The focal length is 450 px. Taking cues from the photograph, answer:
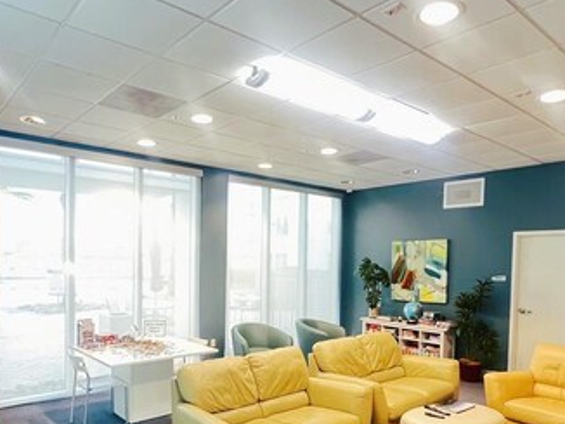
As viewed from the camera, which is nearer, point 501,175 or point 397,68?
point 397,68

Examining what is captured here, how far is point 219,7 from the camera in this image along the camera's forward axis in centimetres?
237

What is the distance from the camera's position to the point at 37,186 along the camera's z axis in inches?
191

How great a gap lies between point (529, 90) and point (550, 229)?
2.81 metres

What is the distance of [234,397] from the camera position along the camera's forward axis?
311cm

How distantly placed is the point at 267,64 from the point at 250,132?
1.41 meters

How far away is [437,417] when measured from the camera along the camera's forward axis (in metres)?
3.12

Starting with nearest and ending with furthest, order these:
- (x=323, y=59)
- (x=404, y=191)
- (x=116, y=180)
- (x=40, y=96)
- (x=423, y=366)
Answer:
1. (x=323, y=59)
2. (x=40, y=96)
3. (x=423, y=366)
4. (x=116, y=180)
5. (x=404, y=191)

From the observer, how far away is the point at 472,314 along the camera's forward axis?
19.6 feet

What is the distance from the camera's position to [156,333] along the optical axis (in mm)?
5033

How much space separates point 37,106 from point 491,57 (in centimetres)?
338

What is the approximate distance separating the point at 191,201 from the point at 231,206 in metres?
0.71

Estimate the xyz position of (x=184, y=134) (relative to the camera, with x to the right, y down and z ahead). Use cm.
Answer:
(-98, -72, 456)

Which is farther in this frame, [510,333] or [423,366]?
[510,333]

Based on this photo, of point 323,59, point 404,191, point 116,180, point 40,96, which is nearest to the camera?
point 323,59

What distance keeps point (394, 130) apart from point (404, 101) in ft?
2.43

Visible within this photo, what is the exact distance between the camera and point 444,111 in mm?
3845

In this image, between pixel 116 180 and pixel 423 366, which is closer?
pixel 423 366

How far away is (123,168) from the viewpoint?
18.0ft

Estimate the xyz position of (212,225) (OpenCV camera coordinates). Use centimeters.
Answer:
(-94, 23, 596)

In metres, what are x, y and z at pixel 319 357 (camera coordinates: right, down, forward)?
(0.33, 1.32, 3.86)

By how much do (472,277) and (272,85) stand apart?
4290 mm

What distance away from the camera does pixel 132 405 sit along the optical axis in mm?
3940
